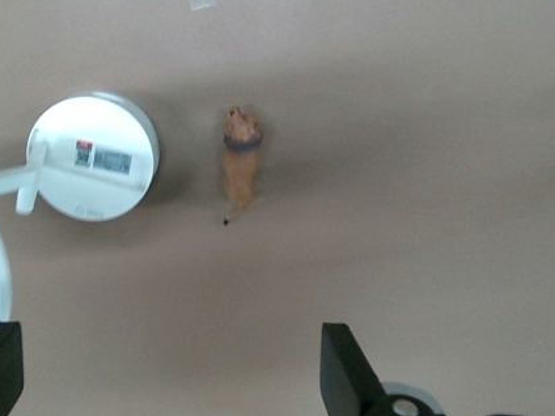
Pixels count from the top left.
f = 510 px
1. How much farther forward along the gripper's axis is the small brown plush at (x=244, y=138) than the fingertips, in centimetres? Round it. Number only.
25
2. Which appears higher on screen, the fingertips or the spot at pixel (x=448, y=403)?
the fingertips
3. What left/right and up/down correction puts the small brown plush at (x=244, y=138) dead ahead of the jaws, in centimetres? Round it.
4 right / 4 up
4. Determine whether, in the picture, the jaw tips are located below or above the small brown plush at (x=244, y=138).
below
